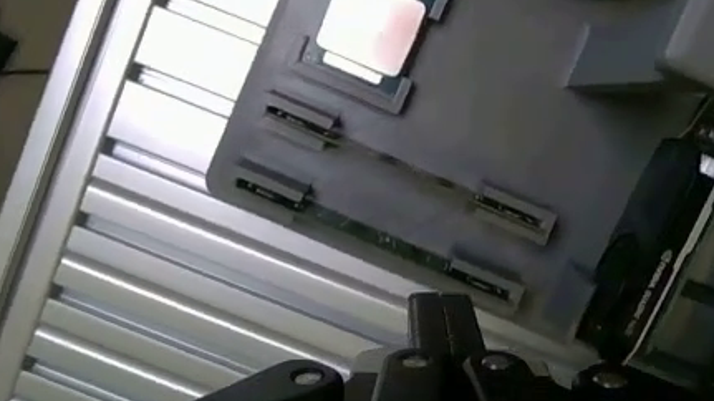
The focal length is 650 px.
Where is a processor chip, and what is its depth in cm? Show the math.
Location: (373, 22)
Opposite edges: (328, 6), (413, 43)
Size in the image = sqrt((413 - 328)^2 + (43 - 6)^2) = 93 px
Real size: about 4.3 cm
Depth = focal length * real size / size in the image = 650 * 4.3 / 93 = 30.1 cm
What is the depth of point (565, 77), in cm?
31.3
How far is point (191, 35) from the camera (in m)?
0.325
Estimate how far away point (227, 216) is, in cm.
32.8
